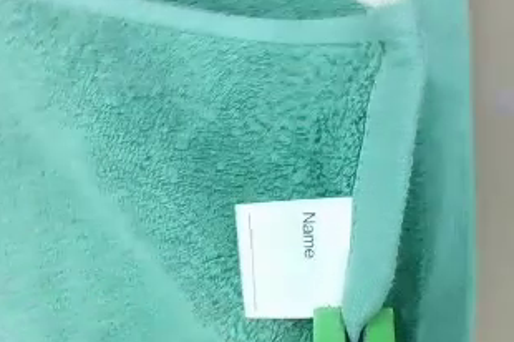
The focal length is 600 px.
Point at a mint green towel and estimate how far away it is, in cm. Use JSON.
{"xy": [87, 153], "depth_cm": 20.7}
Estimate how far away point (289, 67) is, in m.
0.183
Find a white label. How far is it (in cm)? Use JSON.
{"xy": [292, 254], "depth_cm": 14.6}
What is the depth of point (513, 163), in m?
0.217
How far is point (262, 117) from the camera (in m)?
0.191
